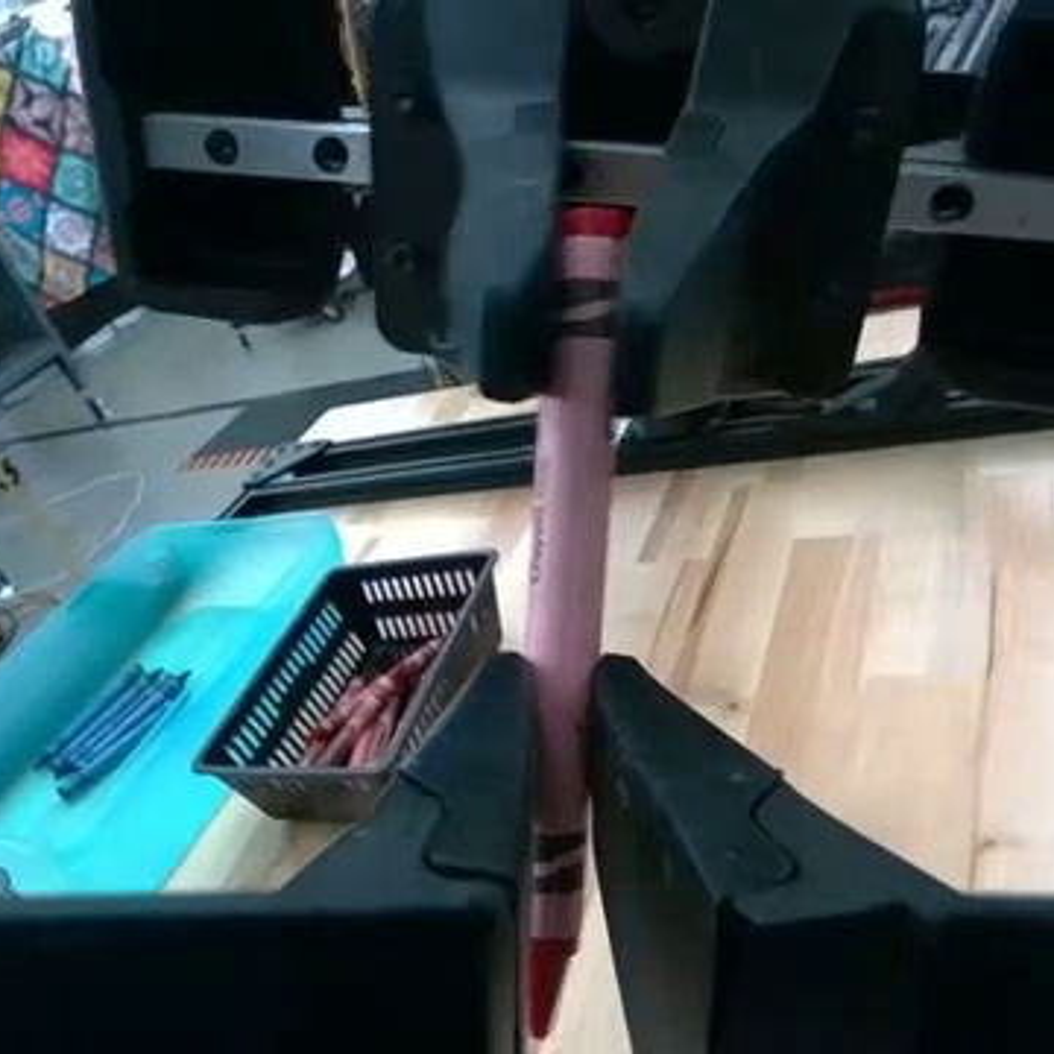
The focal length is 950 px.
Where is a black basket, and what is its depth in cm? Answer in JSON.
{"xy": [387, 604], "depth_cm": 54.4}
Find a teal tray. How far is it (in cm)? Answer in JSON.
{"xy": [191, 601], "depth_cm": 68.9}
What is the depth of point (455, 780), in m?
0.074
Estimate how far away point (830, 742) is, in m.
0.387
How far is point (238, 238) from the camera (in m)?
0.181
